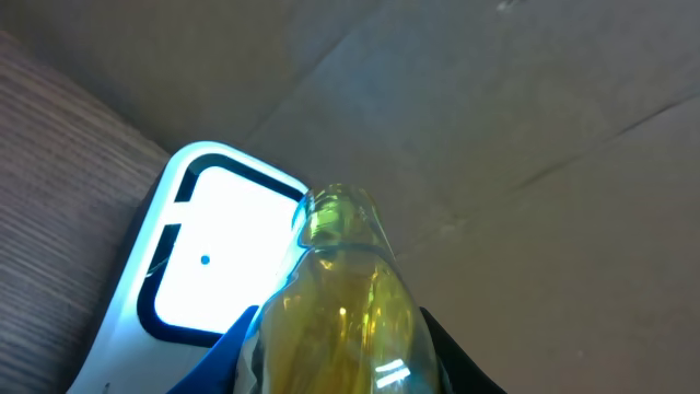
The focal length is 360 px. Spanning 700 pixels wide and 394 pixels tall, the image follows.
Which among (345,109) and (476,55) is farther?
(345,109)

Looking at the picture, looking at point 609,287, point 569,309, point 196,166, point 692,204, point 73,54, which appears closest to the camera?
point 196,166

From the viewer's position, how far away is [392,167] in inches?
9.37

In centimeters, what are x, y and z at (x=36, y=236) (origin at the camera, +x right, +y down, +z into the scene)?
(-15.9, 2.2, 18.0)

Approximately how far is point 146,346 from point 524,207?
0.731 ft

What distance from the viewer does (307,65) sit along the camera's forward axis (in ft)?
0.686

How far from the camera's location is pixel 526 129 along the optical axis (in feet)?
0.662

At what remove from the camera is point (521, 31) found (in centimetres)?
17.3

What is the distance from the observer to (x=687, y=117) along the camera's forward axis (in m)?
0.180

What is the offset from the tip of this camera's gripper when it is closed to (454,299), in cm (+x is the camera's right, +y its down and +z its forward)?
(9.2, 5.4, 20.7)

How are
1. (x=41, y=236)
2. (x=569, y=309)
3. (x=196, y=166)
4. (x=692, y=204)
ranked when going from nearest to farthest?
(x=196, y=166), (x=41, y=236), (x=692, y=204), (x=569, y=309)

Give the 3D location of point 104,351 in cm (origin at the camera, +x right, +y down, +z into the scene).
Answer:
(-8.7, 5.6, 12.6)

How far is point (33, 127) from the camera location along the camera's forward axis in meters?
0.206

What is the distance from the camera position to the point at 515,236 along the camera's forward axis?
24.9 cm

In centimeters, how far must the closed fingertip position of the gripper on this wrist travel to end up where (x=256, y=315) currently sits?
2.5

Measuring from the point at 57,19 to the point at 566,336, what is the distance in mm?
448

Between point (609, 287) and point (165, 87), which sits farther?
point (609, 287)

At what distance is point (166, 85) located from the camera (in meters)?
0.237

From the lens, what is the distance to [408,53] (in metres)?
0.192

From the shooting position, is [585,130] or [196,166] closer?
[196,166]

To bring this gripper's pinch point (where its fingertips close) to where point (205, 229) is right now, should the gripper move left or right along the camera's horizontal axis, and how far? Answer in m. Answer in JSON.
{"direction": "left", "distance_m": 0.064}

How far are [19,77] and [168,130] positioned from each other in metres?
0.086

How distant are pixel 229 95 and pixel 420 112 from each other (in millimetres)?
124

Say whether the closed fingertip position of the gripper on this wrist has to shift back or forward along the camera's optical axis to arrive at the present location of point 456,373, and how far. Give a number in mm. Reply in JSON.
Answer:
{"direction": "back", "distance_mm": 33}

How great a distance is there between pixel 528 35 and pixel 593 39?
0.096ft

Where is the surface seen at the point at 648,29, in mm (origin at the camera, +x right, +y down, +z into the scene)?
(138, -76, 161)

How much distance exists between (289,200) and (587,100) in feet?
0.546
